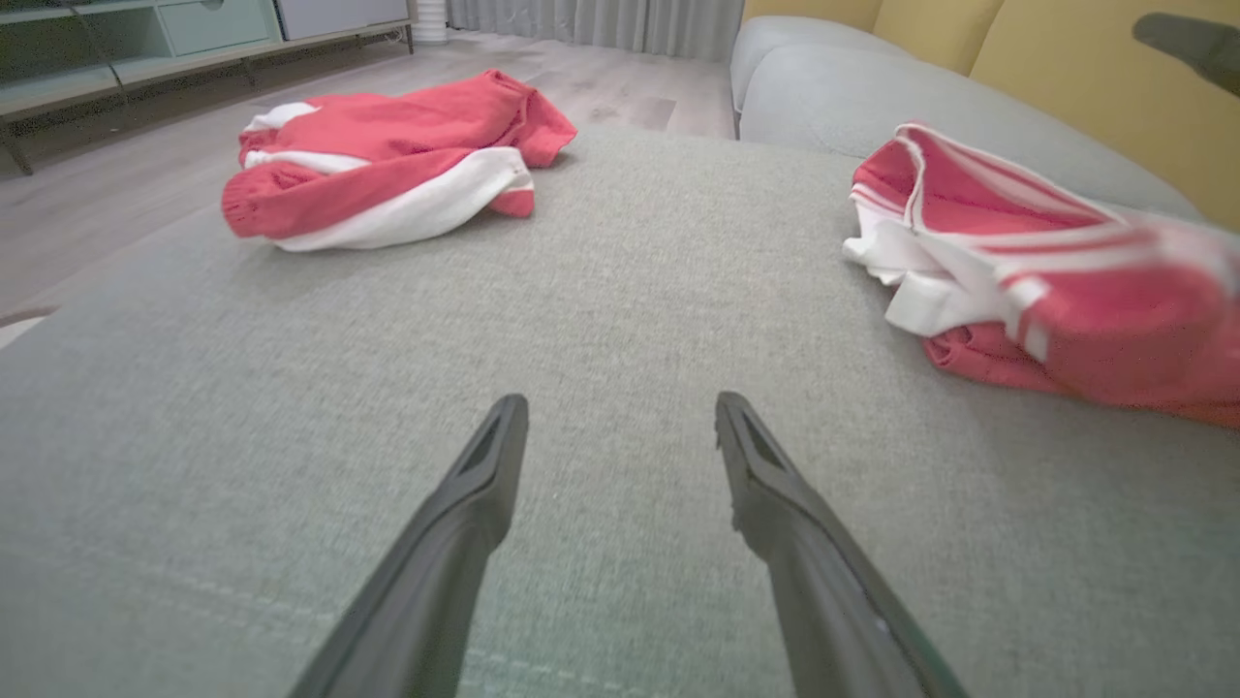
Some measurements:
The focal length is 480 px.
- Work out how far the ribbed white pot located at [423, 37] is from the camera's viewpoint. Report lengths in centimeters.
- In this image, the depth of the ribbed white pot located at [423, 37] is roughly 269.7 centimeters.
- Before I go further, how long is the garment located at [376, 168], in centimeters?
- Taking its longest dimension, the garment located at [376, 168] measures about 20.5 centimeters.
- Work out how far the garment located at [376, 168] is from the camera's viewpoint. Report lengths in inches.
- Seen from the camera, the garment located at [376, 168] lies at a depth of 8.7 inches.
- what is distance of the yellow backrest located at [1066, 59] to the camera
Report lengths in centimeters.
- The yellow backrest located at [1066, 59] has a depth from the camera of 95.1 centimeters.
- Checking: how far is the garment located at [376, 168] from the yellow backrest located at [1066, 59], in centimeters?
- Straight-line distance, the garment located at [376, 168] to the yellow backrest located at [1066, 59]: 141.1 centimeters.
